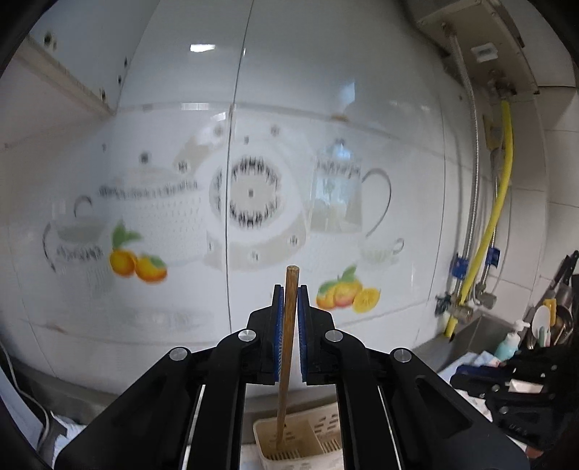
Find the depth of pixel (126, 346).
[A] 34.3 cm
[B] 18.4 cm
B
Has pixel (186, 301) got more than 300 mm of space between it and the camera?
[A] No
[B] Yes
A
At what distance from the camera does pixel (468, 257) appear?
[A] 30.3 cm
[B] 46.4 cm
A
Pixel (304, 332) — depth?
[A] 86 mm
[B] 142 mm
A
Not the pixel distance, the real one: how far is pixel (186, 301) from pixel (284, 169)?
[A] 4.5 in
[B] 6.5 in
B
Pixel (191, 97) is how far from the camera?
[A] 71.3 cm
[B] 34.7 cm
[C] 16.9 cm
C
